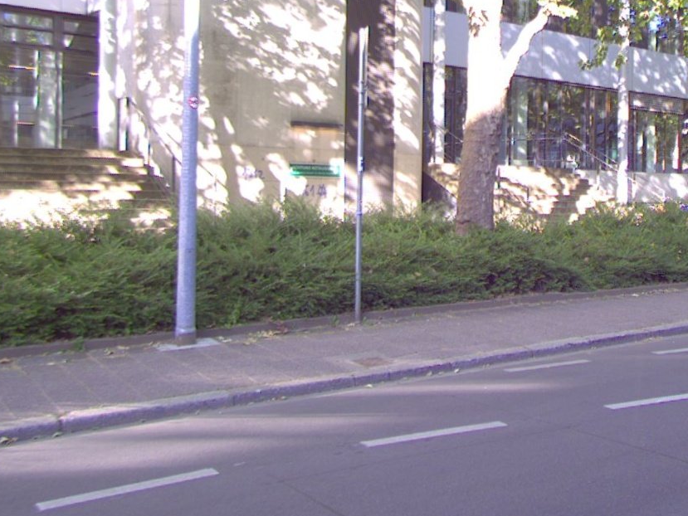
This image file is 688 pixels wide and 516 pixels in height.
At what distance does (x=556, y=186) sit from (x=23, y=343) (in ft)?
52.9

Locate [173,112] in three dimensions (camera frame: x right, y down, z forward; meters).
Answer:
(-3.35, -2.83, 17.07)

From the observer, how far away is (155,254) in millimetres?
9155

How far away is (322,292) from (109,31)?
9.86 meters

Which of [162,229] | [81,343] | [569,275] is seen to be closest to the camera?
[81,343]

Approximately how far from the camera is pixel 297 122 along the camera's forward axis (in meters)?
17.9

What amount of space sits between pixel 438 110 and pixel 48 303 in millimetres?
14616

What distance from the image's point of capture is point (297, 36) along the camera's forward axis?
1787 centimetres

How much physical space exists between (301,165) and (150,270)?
947 centimetres

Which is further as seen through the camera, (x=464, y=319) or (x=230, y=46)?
(x=230, y=46)

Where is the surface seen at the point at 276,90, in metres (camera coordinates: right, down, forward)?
(-1.40, -3.45, 17.73)

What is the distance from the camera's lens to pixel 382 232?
36.3ft

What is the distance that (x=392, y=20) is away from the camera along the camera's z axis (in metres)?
19.1

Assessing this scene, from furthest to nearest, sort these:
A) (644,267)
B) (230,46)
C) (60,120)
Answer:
1. (60,120)
2. (230,46)
3. (644,267)

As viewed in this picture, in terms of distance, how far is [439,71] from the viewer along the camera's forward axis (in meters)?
21.0

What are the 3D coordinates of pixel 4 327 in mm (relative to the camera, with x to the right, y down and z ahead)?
(-2934, 562, 7854)

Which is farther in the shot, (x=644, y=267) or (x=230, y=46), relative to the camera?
(x=230, y=46)

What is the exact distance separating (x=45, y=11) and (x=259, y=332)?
14.3 metres

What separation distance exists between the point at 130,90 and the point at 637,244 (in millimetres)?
10709

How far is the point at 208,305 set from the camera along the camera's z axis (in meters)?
8.93

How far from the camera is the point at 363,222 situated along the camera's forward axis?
11.5 metres

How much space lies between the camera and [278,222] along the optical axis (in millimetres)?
10398
